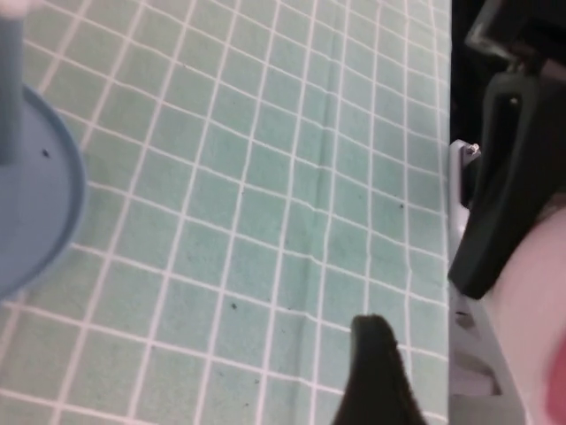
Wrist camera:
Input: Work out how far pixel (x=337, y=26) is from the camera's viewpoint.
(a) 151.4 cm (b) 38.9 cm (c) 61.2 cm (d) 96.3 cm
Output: (c) 61.2 cm
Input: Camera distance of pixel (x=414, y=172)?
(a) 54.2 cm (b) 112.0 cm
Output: (a) 54.2 cm
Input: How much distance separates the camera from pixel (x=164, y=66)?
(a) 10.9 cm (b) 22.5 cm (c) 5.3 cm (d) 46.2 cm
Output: (d) 46.2 cm
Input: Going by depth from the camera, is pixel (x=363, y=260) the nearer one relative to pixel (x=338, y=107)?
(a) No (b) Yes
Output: (b) Yes
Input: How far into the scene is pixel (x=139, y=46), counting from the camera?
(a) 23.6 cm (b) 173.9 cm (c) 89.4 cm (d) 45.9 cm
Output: (d) 45.9 cm
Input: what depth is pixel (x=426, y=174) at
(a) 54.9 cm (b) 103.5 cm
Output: (a) 54.9 cm
